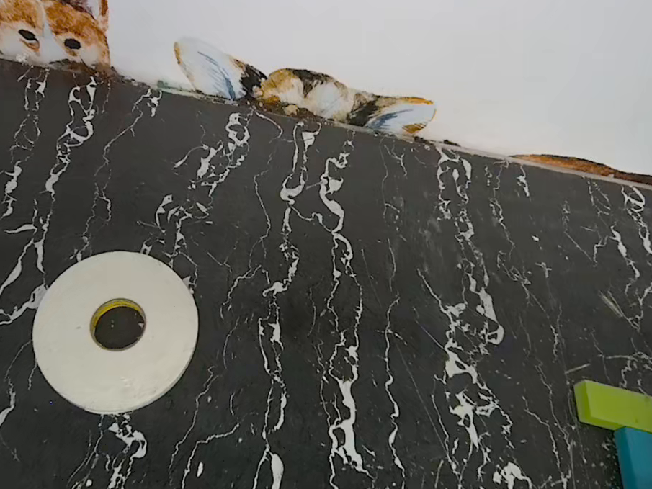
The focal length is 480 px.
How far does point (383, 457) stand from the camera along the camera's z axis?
14.32 inches

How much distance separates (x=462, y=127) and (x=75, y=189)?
41.6 centimetres

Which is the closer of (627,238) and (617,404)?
(617,404)

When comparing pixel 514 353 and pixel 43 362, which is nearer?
pixel 43 362

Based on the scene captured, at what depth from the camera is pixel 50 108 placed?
0.459m

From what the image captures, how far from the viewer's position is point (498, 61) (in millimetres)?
504

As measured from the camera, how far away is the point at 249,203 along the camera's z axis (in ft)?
1.490

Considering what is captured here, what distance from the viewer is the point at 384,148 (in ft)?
1.746

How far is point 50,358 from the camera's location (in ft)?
1.091

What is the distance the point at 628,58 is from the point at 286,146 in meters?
0.338

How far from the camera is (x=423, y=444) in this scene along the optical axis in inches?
14.81

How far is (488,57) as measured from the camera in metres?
0.500

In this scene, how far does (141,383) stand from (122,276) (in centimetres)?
8.4

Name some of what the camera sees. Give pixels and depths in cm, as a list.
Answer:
- short lime green bar (617, 404): 41.6 cm

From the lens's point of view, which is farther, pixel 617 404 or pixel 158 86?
pixel 158 86

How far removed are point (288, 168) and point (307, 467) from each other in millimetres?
264

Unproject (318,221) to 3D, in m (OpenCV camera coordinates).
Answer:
(-0.010, -0.021, 0.462)

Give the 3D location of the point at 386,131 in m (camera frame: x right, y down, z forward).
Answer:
(0.067, -0.125, 0.578)
